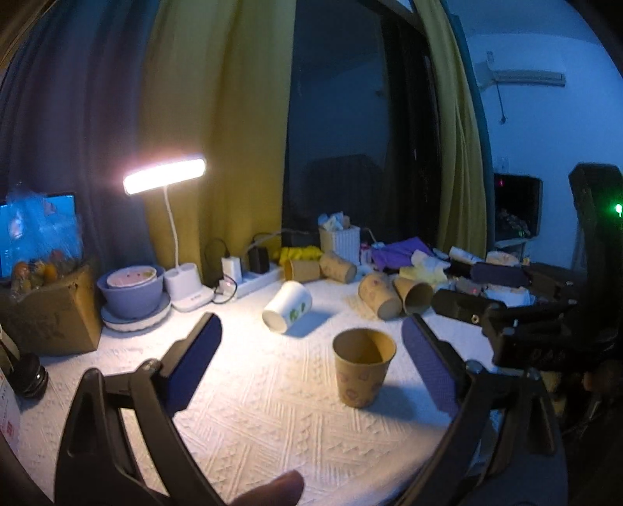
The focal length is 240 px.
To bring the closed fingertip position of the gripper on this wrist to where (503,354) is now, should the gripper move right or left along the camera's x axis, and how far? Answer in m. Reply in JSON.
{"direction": "right", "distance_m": 0.092}

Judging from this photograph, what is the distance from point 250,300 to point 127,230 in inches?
13.68

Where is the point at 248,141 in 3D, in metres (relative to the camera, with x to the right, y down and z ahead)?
(-0.154, -0.276, 0.538)

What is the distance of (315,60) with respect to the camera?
2.806 feet

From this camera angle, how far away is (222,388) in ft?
0.892

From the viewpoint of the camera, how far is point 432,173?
1.135m

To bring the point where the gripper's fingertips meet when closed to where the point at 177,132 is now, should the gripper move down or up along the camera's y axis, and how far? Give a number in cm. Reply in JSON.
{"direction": "up", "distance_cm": 29.8}

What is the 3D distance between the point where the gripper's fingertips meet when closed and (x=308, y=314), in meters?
0.357

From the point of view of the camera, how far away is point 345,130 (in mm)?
1029

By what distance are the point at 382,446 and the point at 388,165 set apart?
133.5 centimetres

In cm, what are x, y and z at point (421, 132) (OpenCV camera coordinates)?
(61.6, -65.9, 109.5)

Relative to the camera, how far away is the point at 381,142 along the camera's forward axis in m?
1.177

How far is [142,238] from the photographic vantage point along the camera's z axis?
457 mm

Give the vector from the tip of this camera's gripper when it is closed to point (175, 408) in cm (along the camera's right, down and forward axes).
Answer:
(-5.1, 2.5, -6.4)

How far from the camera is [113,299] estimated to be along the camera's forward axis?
1.125ft

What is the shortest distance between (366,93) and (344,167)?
513 millimetres

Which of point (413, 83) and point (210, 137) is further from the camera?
point (413, 83)

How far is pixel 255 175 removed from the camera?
57.7 cm

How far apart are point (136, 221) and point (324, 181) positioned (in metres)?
0.690

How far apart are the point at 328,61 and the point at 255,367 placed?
125.9 centimetres

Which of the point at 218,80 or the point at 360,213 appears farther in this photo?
the point at 360,213

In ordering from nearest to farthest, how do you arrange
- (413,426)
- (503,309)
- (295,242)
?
(503,309), (413,426), (295,242)

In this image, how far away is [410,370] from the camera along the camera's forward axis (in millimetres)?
298

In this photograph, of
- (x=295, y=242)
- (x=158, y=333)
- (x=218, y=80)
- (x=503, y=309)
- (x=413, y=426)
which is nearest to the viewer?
(x=503, y=309)

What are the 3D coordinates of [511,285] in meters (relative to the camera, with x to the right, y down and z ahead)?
(0.181, 0.030, 0.157)

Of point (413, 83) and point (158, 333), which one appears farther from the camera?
point (413, 83)

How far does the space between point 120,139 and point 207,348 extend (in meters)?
0.528
